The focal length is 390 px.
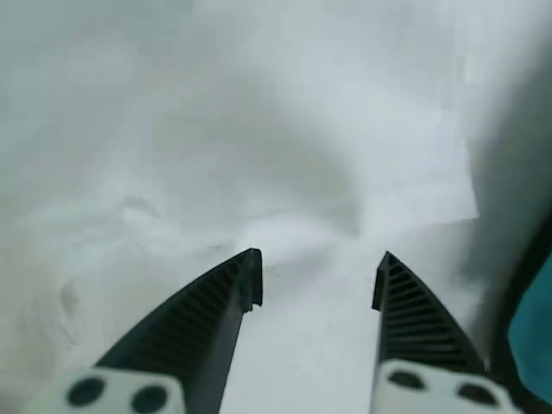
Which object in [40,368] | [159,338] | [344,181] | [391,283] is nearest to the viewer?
[159,338]

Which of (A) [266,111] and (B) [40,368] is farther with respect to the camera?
(B) [40,368]

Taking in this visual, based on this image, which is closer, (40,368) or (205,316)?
(205,316)

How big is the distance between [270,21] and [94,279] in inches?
4.32

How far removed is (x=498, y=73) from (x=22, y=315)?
0.620ft

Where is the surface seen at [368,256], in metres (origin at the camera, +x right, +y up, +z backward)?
(0.031, -0.018, -0.142)

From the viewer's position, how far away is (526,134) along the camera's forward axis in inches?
5.01

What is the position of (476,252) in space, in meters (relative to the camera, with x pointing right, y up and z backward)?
(0.070, -0.016, -0.141)

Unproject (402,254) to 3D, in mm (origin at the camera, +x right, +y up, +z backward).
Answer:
(43, -17, -142)

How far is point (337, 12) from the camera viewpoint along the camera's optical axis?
11.6 cm

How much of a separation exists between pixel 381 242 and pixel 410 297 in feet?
0.124

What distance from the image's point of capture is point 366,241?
14.0 cm

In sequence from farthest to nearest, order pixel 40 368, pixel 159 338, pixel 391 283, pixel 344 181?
pixel 40 368 → pixel 344 181 → pixel 391 283 → pixel 159 338

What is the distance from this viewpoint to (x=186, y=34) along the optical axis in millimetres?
118

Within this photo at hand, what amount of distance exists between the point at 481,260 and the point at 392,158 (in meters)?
0.052

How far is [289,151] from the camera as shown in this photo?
0.129 metres

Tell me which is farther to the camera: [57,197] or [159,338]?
[57,197]

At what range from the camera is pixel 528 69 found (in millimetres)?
121

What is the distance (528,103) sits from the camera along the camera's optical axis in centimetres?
12.4

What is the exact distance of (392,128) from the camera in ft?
0.416

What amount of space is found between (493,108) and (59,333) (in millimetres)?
177

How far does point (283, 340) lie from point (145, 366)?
80 millimetres

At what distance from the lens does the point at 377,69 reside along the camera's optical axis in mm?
121
